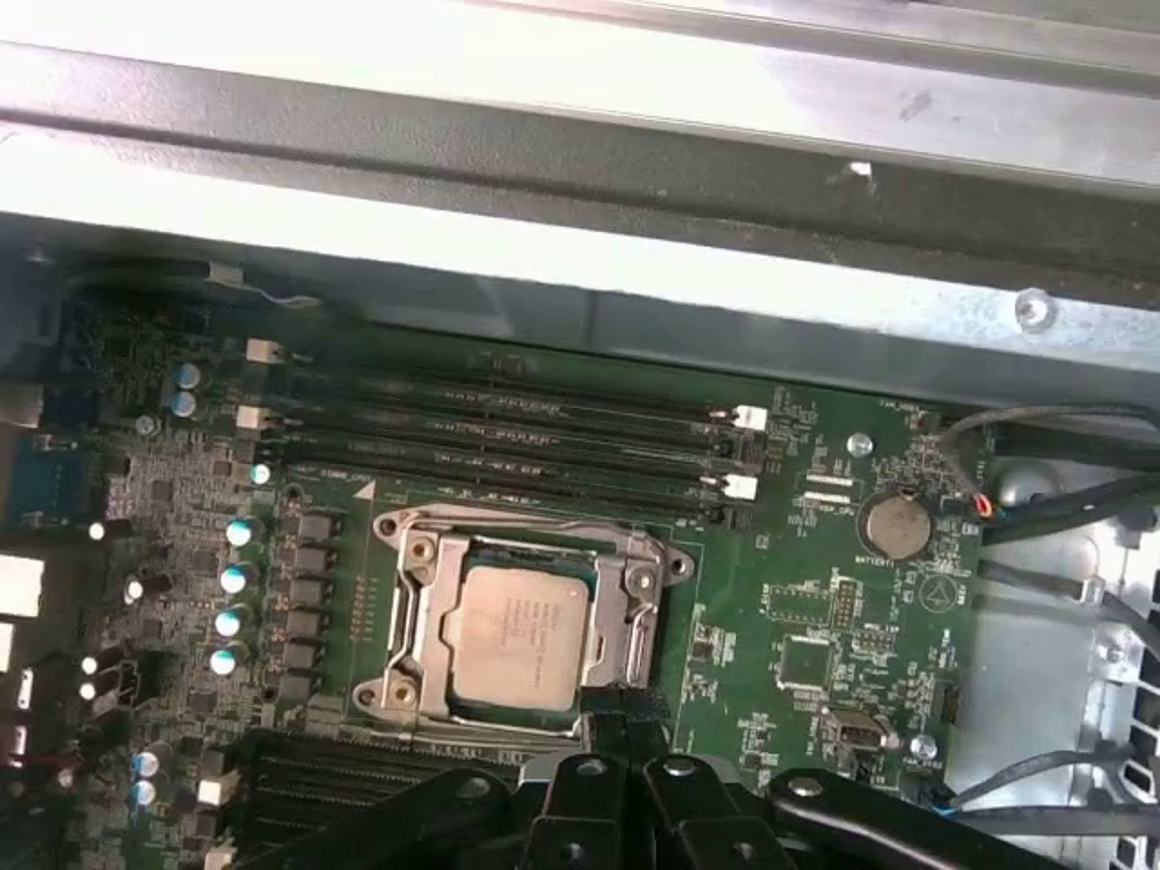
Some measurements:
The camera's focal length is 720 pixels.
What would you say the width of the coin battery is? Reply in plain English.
I'd say 0.022 meters.
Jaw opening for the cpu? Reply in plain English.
roughly 0.045 meters
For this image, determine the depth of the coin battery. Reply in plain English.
Depth: 0.227 meters.
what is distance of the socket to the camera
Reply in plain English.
Looks like 0.231 meters.
